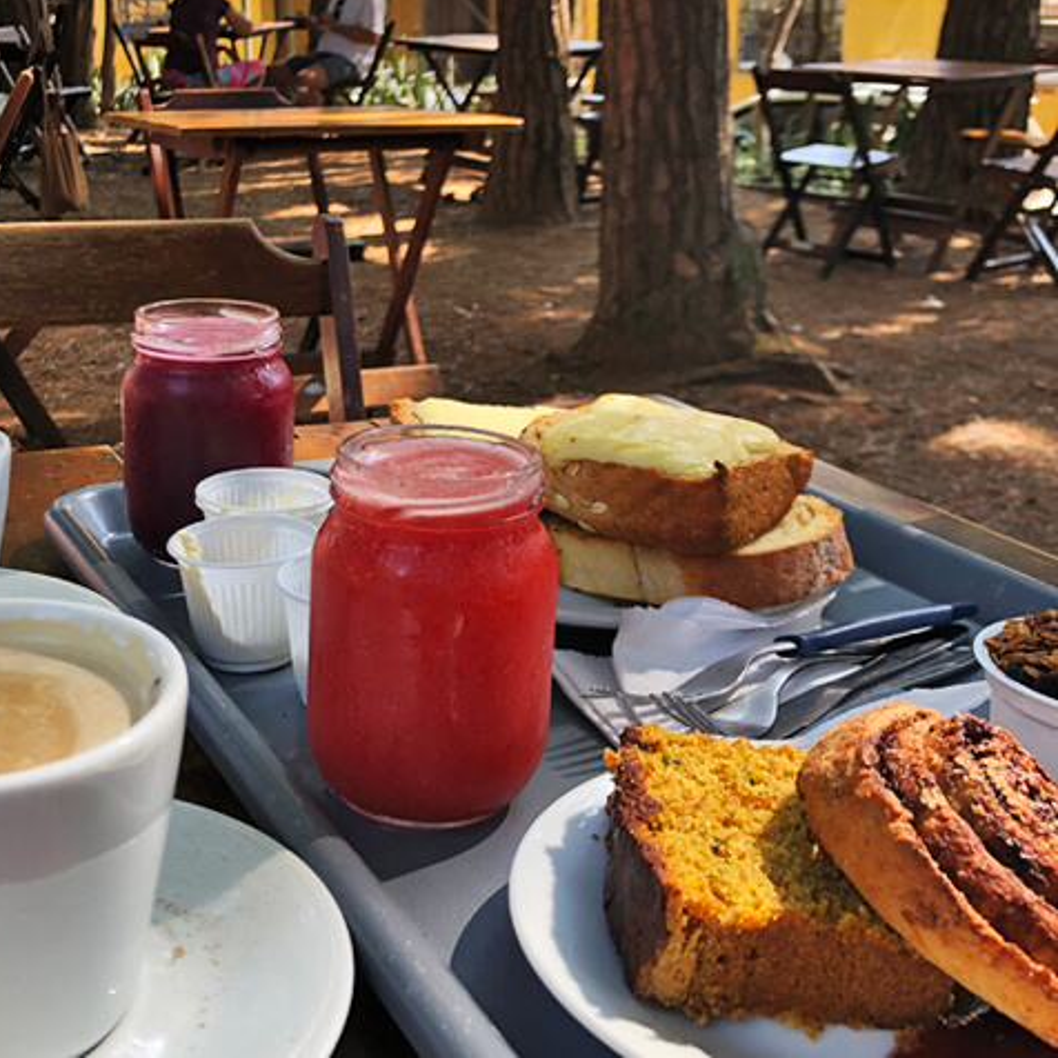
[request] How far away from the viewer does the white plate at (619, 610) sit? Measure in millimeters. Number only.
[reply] 725
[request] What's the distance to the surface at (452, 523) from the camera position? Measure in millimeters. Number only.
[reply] 569
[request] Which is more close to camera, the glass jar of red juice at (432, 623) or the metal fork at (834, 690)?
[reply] glass jar of red juice
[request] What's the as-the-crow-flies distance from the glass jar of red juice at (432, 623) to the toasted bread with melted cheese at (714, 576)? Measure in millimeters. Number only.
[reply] 220
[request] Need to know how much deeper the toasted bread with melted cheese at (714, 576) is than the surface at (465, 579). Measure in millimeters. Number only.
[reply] 186
